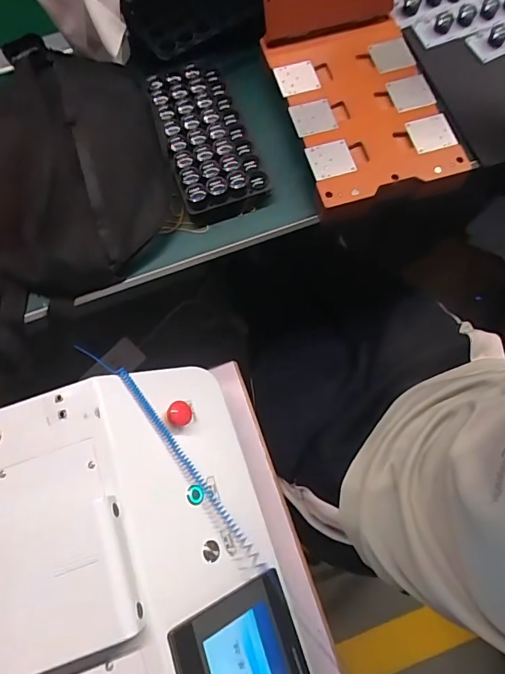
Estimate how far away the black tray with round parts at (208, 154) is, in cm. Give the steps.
Endpoints: (187, 65), (233, 216)
True size: about 18.6 cm
Size in the image = sqrt((233 - 187)^2 + (216 - 65)^2) = 158 px
Focal length: about 430 px
Depth = focal length * true size / size in the image = 430 * 18.6 / 158 = 50.6 cm
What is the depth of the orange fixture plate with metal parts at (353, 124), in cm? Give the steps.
Endpoints: (261, 42), (472, 167)
True size: about 28.8 cm
Size in the image = sqrt((472 - 261)^2 + (167 - 42)^2) = 245 px
Depth = focal length * true size / size in the image = 430 * 28.8 / 245 = 50.5 cm
